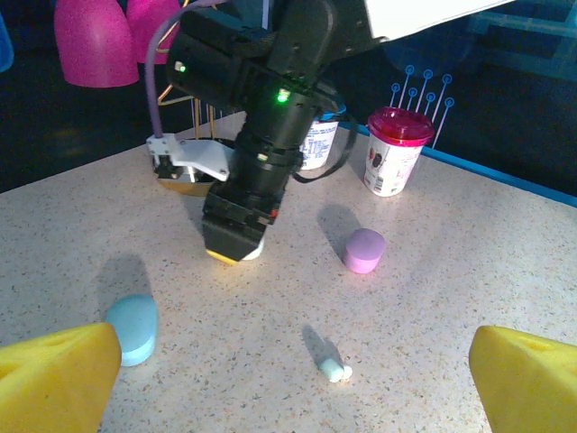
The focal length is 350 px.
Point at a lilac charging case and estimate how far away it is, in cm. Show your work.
Pixel: (365, 244)
Edge pixels: (347, 243), (379, 259)
Apparent size = sqrt((379 - 347)**2 + (259 - 243)**2) = 36 px
Physical size ~ 3.9 cm
Distance from the camera = focal length * physical size / apparent size = 350 * 3.9 / 36 = 37.9 cm
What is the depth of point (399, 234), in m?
0.459
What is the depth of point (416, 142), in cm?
46.8
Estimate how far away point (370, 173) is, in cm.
52.4
